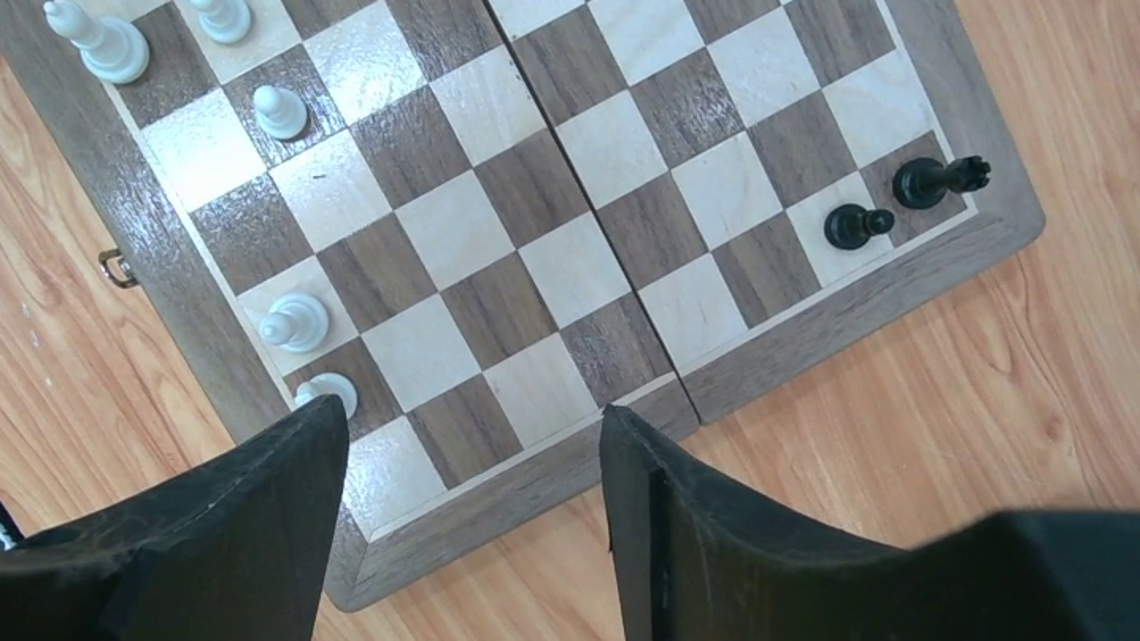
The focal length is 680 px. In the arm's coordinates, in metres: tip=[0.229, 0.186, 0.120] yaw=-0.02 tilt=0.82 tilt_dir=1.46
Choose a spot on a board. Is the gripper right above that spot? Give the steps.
Board: at (600, 122)
Going straight down, the gripper lands at: (461, 370)
Offset right in the picture ≈ 0.047 m
Offset up in the picture ≈ 0.082 m
Picture right, in the arm's axes = (cos(yaw), sin(yaw)) = (cos(-0.02), sin(-0.02)) = (1.000, -0.020)
Picture up, in the arm's axes = (-sin(yaw), cos(yaw)) = (0.020, 1.000)
Move = offset right * picture right + offset up * picture up = 0.047 * (1.000, -0.020) + 0.082 * (0.020, 1.000) = (0.049, 0.081) m
New position = tip + move = (0.229, 0.186) + (0.049, 0.081) = (0.278, 0.267) m
Length of the move = sqrt(0.049^2 + 0.081^2) = 0.095 m
Lined up (within 0.02 m)? 0.095 >= 0.02, so no
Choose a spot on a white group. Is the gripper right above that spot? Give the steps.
White group: at (110, 42)
Going straight down, the gripper lands at: (461, 370)
Offset right in the picture ≈ -0.105 m
Offset up in the picture ≈ 0.104 m
Picture right, in the arm's axes = (cos(yaw), sin(yaw)) = (cos(-0.02), sin(-0.02)) = (1.000, -0.020)
Picture up, in the arm's axes = (-sin(yaw), cos(yaw)) = (0.020, 1.000)
Move = offset right * picture right + offset up * picture up = -0.105 * (1.000, -0.020) + 0.104 * (0.020, 1.000) = (-0.103, 0.106) m
New position = tip + move = (0.229, 0.186) + (-0.103, 0.106) = (0.126, 0.292) m
Length of the move = sqrt((-0.103)^2 + 0.106^2) = 0.148 m
Lined up (within 0.02 m)? 0.148 >= 0.02, so no
